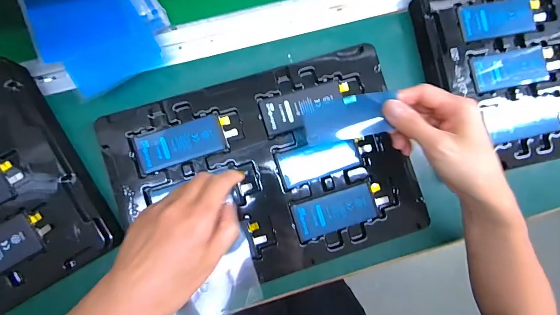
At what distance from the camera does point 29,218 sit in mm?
344

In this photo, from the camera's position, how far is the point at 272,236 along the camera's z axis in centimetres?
38.3

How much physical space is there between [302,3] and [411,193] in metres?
0.27

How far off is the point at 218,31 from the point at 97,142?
0.19m

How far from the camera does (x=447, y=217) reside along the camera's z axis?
40.0 cm

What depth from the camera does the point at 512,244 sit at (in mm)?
316

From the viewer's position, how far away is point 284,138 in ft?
1.29

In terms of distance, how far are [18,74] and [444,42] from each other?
476mm

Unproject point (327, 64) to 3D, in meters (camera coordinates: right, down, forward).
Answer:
(0.057, -0.110, 0.399)

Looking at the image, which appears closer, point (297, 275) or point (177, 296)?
point (177, 296)

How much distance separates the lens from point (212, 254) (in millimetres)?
275

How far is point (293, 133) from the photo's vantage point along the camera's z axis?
39.3cm

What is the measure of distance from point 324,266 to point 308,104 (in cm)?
18.9

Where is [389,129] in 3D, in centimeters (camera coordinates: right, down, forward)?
(10.6, -2.7, 32.7)

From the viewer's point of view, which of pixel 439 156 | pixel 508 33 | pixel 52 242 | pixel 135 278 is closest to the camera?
pixel 135 278

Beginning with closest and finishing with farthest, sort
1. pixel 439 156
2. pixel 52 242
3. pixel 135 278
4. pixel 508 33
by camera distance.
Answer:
pixel 135 278 < pixel 439 156 < pixel 52 242 < pixel 508 33

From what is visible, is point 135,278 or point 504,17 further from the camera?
point 504,17

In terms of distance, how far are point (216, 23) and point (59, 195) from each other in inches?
10.28

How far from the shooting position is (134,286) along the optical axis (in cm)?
24.3

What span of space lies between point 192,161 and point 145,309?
17.3cm

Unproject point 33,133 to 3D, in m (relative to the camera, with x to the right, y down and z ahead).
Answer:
(-0.258, -0.025, 0.353)

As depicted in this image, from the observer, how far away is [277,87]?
396mm
